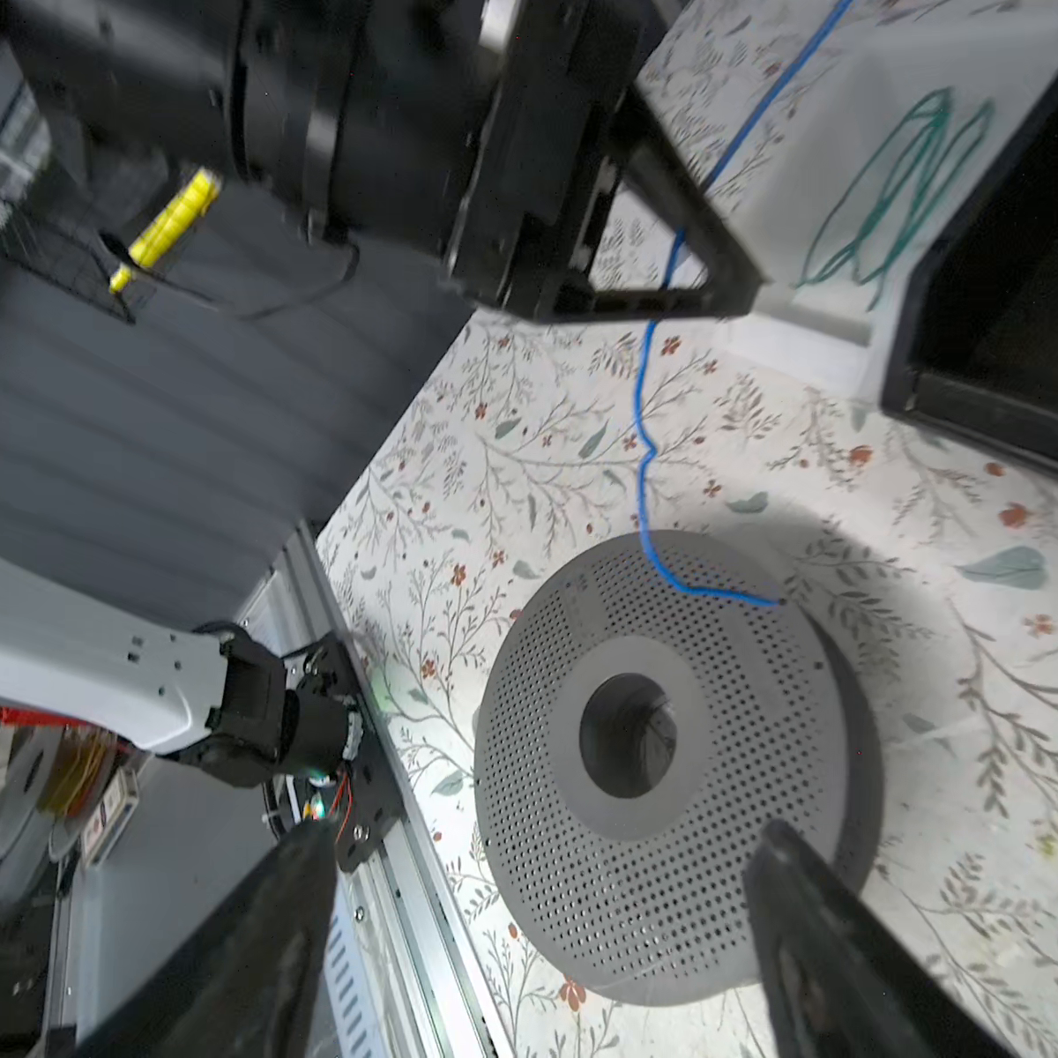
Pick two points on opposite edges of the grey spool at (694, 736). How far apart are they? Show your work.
Actual size ≈ 19.3 cm
Endpoints: (515, 917), (811, 619)
Size in pixels = √((811 − 515)² + (917 − 619)²) = 420 px
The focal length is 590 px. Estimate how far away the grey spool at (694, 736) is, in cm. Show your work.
Distance = focal length × actual size ÷ size in pixels = 590 × 19.3 ÷ 420 = 27.1 cm
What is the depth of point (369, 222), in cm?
16.1
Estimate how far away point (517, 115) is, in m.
0.13
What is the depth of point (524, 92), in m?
0.13
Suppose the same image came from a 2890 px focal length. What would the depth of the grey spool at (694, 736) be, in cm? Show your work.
Distance = focal length × actual size ÷ size in pixels = 2890 × 19.3 ÷ 420 = 132.8 cm
